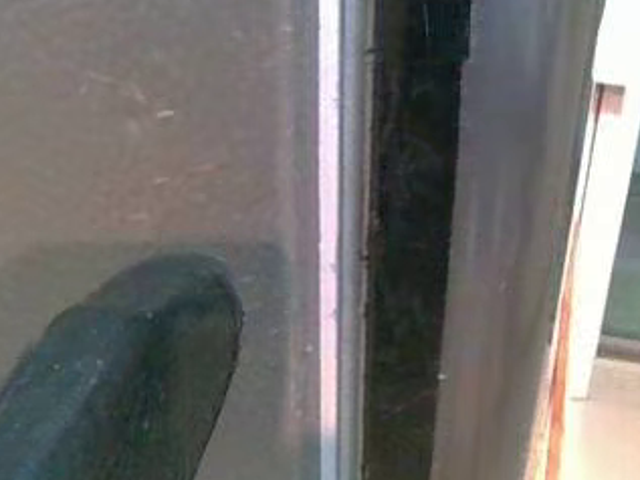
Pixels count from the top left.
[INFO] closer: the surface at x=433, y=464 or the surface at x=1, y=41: surface at x=1, y=41
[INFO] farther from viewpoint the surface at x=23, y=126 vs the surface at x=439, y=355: surface at x=439, y=355
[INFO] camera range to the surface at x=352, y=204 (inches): 5
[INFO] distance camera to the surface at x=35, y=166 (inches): 5
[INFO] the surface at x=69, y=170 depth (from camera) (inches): 4
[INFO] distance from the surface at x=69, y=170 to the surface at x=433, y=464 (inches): 3
